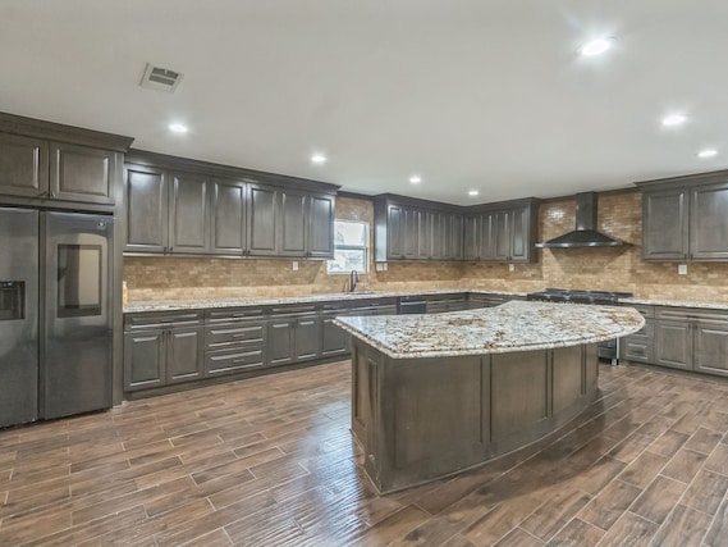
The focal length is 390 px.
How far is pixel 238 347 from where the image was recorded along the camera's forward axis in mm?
4388

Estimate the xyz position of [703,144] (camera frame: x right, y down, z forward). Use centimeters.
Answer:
(314, -120, 367)

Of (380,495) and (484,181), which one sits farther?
(484,181)

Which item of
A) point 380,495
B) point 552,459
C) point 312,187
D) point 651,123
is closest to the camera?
point 380,495

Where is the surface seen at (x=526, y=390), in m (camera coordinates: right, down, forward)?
(1.15, 0.83, 2.79)

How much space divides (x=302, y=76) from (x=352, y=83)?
12.7 inches

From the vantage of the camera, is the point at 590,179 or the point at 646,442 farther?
the point at 590,179

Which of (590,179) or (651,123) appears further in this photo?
(590,179)

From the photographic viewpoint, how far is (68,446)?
9.23 feet

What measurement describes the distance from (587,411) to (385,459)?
7.43 ft

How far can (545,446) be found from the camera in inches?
112

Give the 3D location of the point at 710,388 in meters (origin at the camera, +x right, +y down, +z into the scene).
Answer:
(3.75, 1.25, 4.28)

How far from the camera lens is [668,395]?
159 inches

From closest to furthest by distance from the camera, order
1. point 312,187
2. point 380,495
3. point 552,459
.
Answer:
point 380,495, point 552,459, point 312,187

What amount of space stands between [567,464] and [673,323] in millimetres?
3323

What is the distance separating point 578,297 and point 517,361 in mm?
3661

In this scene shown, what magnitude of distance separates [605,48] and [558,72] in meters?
0.29

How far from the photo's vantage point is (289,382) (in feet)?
14.3

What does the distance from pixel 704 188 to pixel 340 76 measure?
16.0ft

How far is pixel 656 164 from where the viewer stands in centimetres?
440

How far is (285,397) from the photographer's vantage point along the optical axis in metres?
3.85

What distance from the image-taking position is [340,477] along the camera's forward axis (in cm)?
242

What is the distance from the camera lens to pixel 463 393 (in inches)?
98.1
